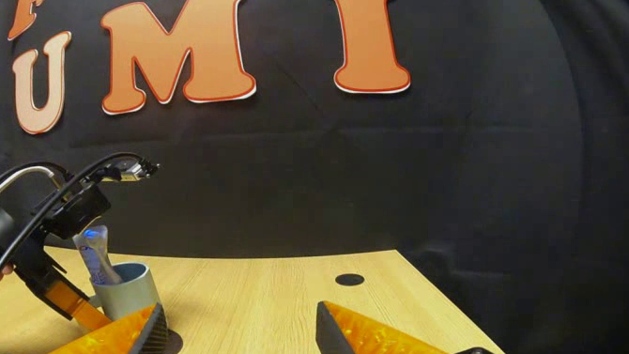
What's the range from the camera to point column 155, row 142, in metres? About 0.580 m.
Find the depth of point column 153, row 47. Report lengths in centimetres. About 52.7 cm.
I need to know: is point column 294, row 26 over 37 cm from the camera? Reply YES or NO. YES.
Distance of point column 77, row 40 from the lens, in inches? About 20.2 in.
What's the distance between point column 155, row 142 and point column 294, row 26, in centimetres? About 40.6 cm.
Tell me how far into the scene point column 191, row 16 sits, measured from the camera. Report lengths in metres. About 0.517 m.
